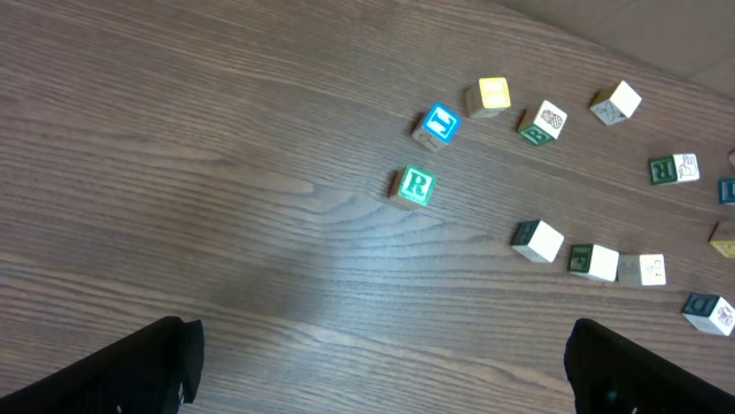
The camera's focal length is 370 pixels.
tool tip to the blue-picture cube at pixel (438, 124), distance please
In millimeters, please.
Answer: 281
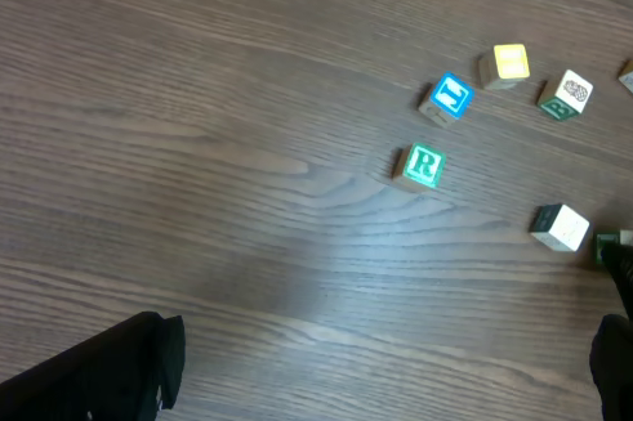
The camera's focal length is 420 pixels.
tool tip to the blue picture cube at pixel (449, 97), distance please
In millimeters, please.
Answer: 281
